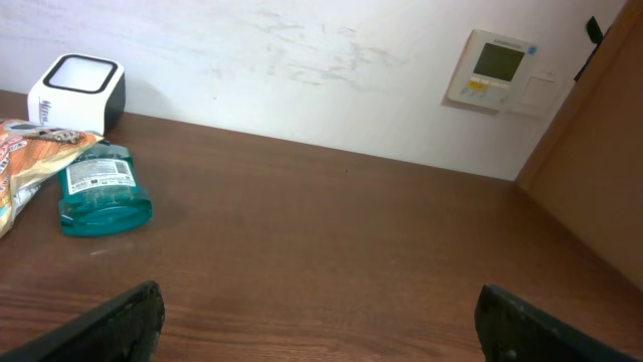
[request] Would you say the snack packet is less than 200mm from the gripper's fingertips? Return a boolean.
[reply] False
